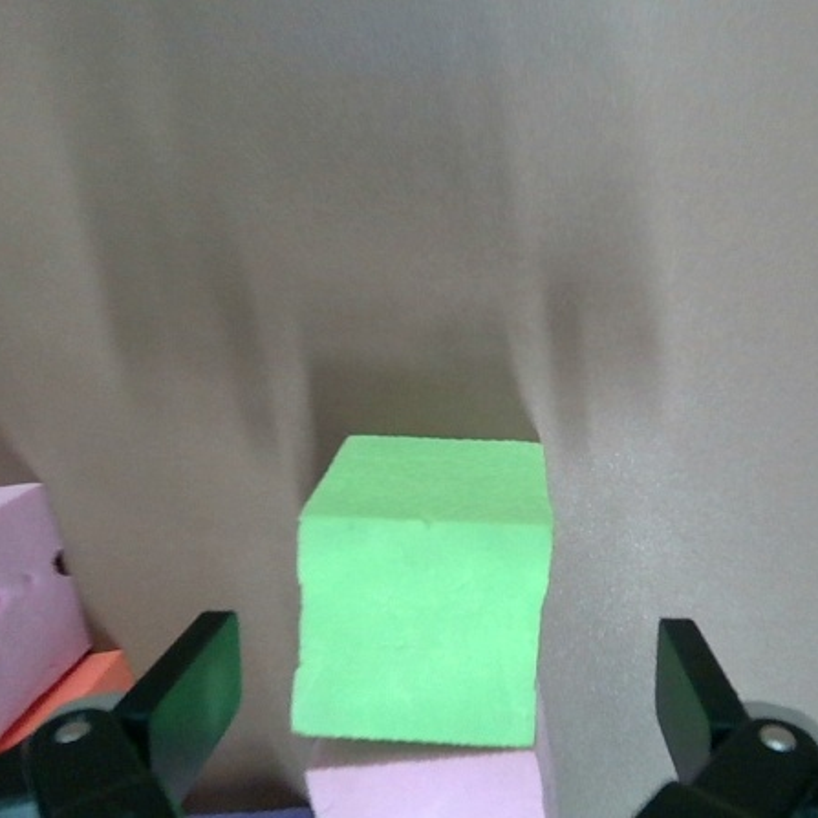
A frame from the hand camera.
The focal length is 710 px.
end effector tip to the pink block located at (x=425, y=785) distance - 1.4 inches
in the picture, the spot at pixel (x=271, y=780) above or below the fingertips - below
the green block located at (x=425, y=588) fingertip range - 0.9 inches
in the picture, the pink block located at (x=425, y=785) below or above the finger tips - below
